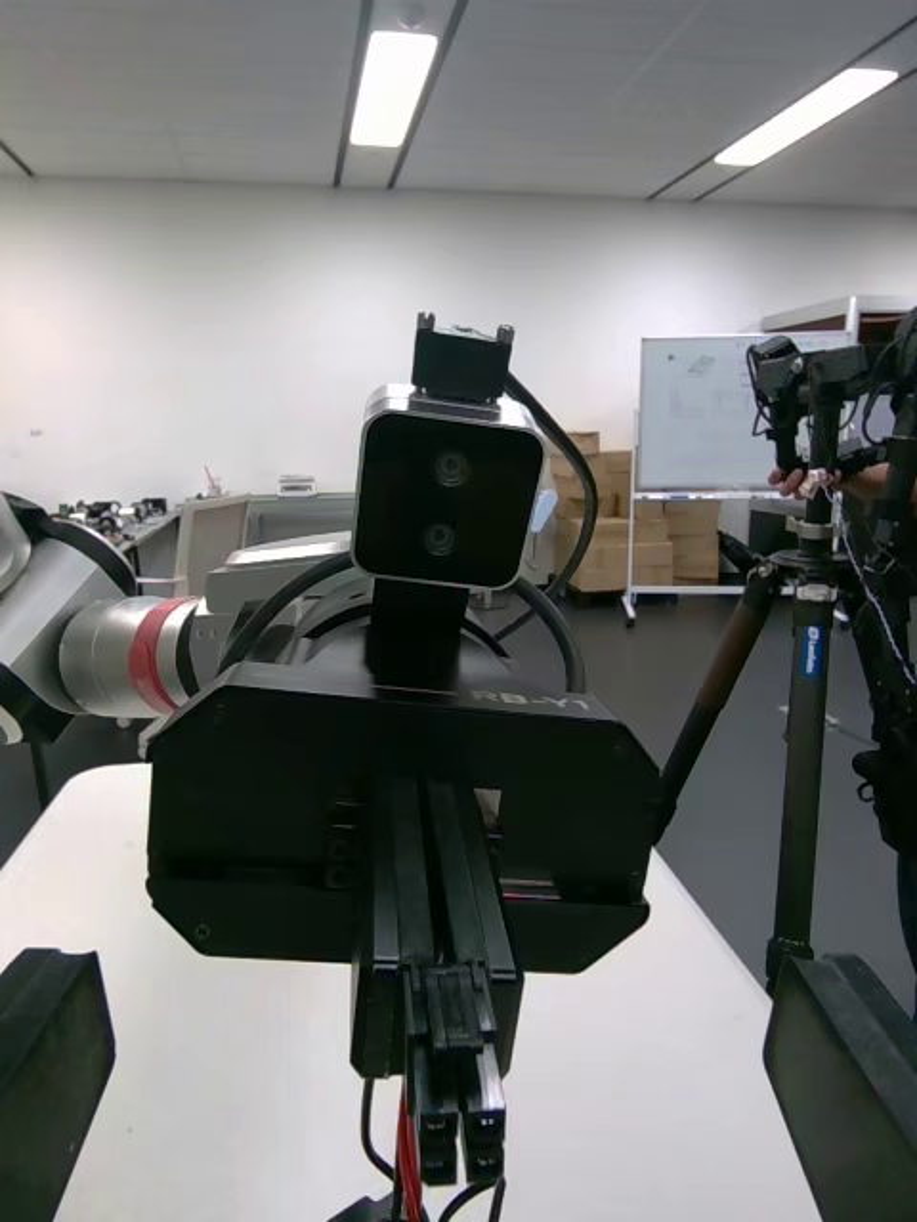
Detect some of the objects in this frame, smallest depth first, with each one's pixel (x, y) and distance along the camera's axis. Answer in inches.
1. black tripod: [818, 386], 34.9 in
2. ceiling light: [396, 67], 135.9 in
3. ceiling light: [849, 88], 152.5 in
4. whiteboard: [698, 407], 180.7 in
5. brown cardboard box: [644, 510], 194.2 in
6. brown cardboard box: [654, 529], 194.9 in
7. brown cardboard box: [658, 554], 195.4 in
8. brown cardboard box: [696, 516], 195.7 in
9. brown cardboard box: [650, 575], 196.0 in
10. brown cardboard box: [698, 554], 197.2 in
11. brown cardboard box: [612, 463], 198.0 in
12. brown cardboard box: [618, 485], 198.2 in

